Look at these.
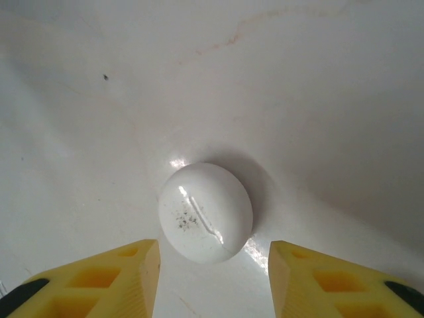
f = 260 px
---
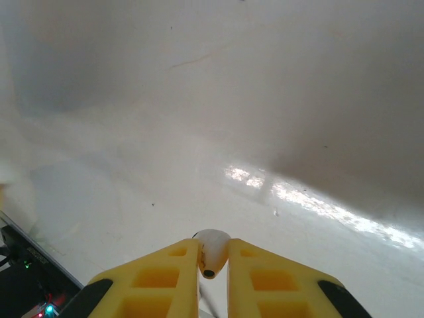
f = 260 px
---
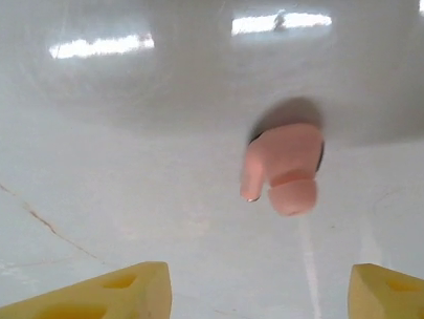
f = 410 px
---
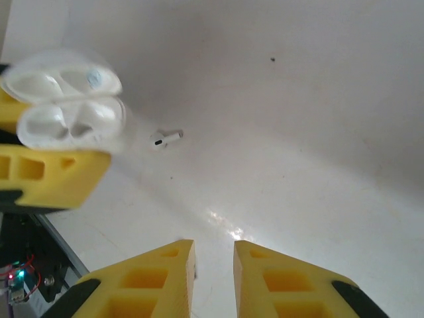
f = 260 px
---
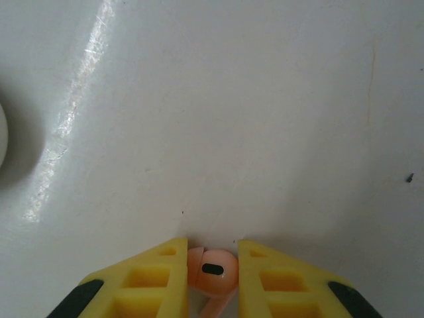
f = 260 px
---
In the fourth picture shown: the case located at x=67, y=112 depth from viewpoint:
11 cm.
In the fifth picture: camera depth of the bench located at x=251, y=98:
9 cm.
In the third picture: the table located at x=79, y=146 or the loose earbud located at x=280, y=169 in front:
The loose earbud.
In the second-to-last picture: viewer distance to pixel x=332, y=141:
17 cm.
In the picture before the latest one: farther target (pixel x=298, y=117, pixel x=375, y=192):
Pixel x=298, y=117.
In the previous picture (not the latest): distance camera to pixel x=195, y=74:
22 cm.
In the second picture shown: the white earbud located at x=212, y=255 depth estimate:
8 cm.
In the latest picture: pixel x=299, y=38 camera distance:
9 cm.
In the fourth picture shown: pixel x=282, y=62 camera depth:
18 cm.
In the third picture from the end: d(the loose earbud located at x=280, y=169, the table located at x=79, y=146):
6 cm.
